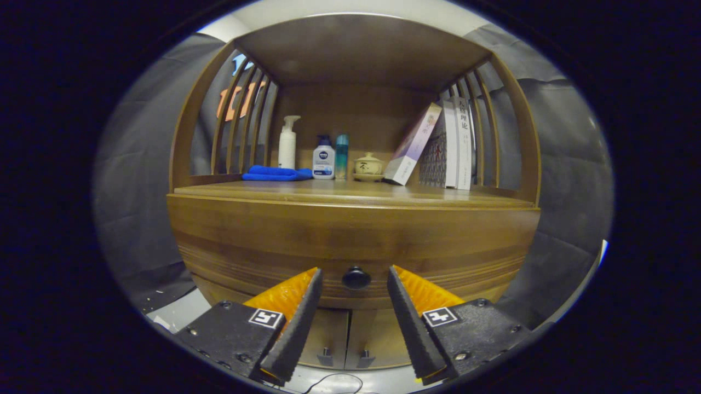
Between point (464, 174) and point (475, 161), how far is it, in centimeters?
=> roughly 4.8 centimeters
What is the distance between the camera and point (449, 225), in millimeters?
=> roughly 159 millimeters
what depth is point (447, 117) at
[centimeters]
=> roughly 31.9 centimeters
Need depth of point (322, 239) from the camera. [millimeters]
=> roughly 158 millimeters
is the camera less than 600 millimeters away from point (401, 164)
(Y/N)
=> Y
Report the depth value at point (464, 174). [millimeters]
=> roughly 337 millimeters
